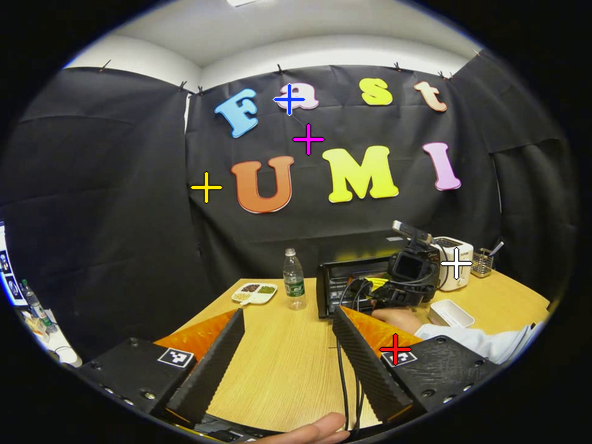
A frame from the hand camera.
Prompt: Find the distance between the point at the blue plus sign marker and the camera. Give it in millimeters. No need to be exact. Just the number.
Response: 870

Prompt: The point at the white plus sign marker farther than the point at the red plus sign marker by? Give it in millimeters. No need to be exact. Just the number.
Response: 355

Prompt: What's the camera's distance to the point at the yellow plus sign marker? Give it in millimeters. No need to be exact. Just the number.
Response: 911

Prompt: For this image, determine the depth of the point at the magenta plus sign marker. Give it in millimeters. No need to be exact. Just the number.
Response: 884

